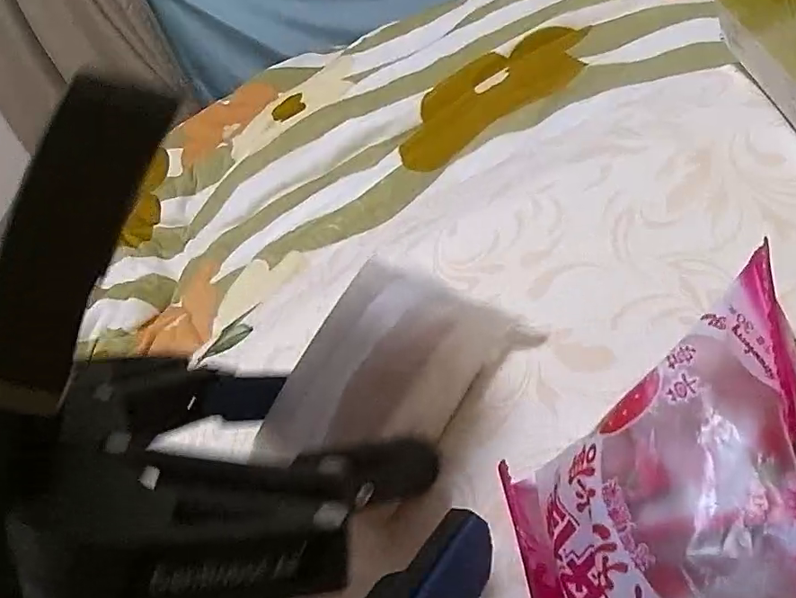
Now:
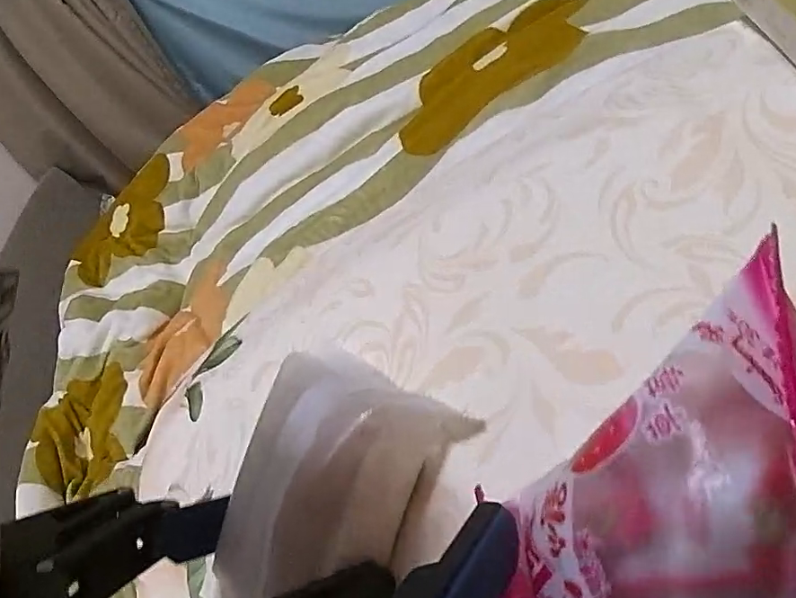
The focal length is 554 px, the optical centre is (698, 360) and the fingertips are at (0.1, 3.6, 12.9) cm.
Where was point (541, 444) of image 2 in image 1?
[546, 424]
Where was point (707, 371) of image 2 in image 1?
[714, 350]
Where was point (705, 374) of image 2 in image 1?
[713, 352]
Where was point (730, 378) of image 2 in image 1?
[733, 356]
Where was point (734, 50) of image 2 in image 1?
[724, 91]
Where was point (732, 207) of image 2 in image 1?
[717, 229]
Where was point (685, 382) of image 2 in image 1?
[698, 357]
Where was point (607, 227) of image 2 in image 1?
[609, 241]
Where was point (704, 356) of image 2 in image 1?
[711, 339]
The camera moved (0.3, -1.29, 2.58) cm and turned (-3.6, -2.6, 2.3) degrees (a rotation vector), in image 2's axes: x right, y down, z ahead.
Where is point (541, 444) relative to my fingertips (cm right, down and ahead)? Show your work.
Same point in image 1: (546, 424)
Lens distortion: small
With the camera's turn undone = (546, 424) rotated by (3.6, 2.6, -2.3) degrees = (575, 394)
Shift in y = 394 − 444 = -50 px
Pixels from centre = 394 − 360 = 34 px
Depth = (focal length × move down − pixels from centre × move ahead) ÷ shift = (554 × (-1.29) − 34 × 2.58) ÷ (-50) = (-714.66 − 87.72) ÷ (-50) = -802.38 ÷ (-50) = 16.0 cm
Right of the camera ≈ -4.7 cm
Down from the camera ≈ 2.6 cm
Offset = (right, down, depth) − fingertips = (-4.7, 2.6, 16.0) − (0.1, 3.6, 12.9) = (-4.8, -1.0, 3.1) cm
Is that point where the fingertips would close? no
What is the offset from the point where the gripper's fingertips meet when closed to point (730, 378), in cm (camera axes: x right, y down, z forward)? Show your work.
Same point in image 1: (733, 356)
Lens distortion: small
With the camera's turn undone = (733, 356) rotated by (3.6, 2.6, -2.3) degrees = (758, 319)
Shift in y = 319 − 378 = -59 px
Pixels from centre = 319 − 360 = -41 px
Depth = (focal length × move down − pixels from centre × move ahead) ÷ shift = (554 × (-1.29) − (-41) × 2.58) ÷ (-59) = (-714.66 − (-105.78)) ÷ (-59) = -608.88 ÷ (-59) = 10.3 cm
Right of the camera = (x − centre x) × depth ÷ focal length = (730 − 698) × 10.3 ÷ 554 = 0.6 cm
Down from the camera = (y − centre y) × depth ÷ focal length = (378 − 360) × 10.3 ÷ 554 = 0.3 cm
Offset = (right, down, depth) − fingertips = (0.6, 0.3, 10.3) − (0.1, 3.6, 12.9) = (0.5, -3.3, -2.6) cm
Is that point where the fingertips would close? no
